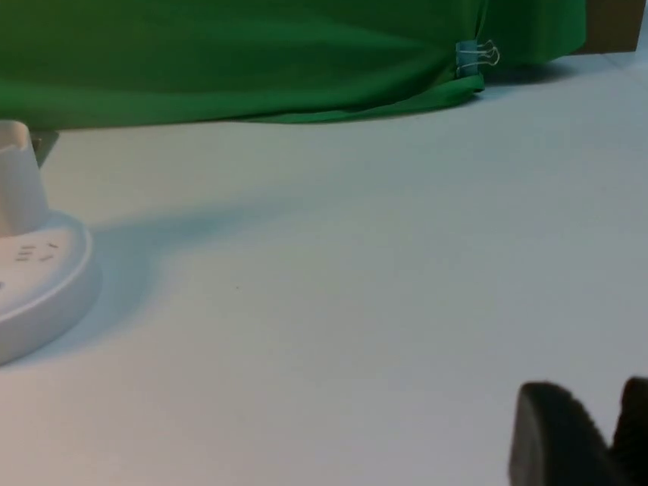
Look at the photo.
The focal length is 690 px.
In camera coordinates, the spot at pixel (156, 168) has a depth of 56.6 centimeters.
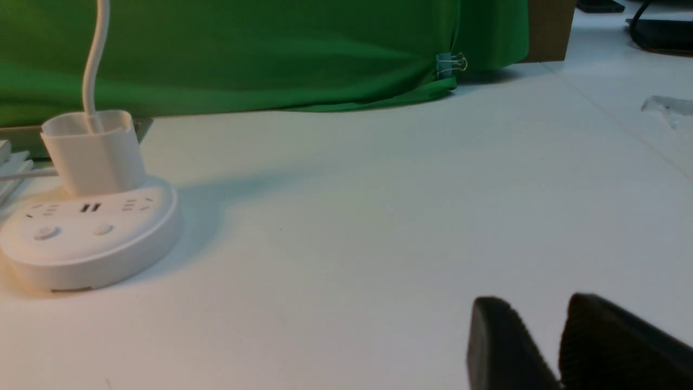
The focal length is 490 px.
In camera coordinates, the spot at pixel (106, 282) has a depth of 36.3 centimeters.
